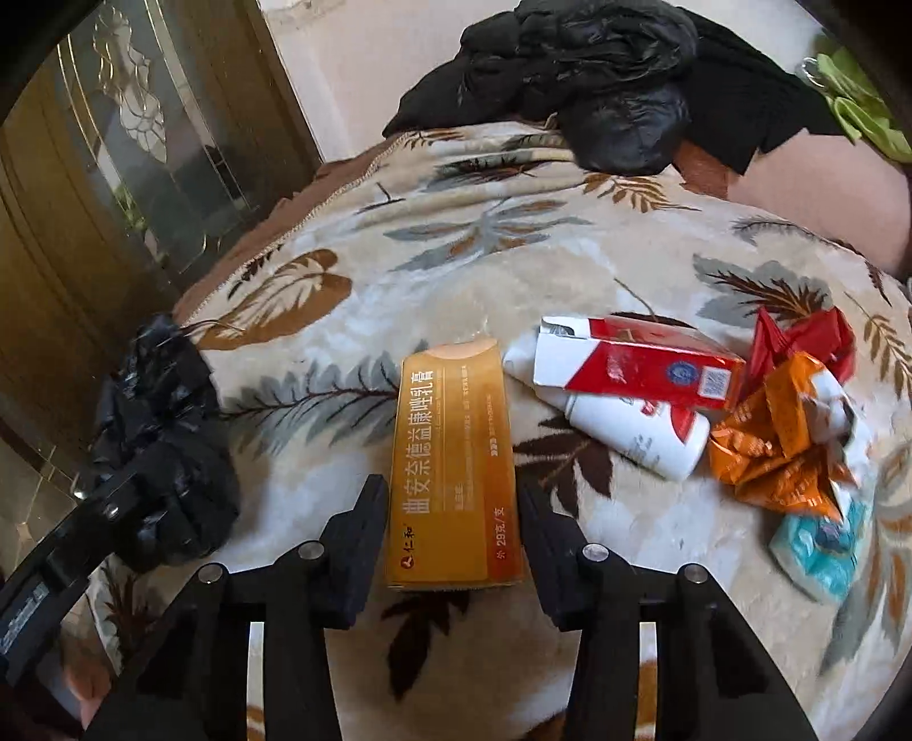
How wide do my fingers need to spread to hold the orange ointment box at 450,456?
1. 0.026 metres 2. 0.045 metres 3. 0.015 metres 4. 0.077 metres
2.

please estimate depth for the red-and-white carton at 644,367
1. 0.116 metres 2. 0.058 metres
1.

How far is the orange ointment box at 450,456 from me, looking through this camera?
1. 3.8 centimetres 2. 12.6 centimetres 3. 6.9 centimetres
2.

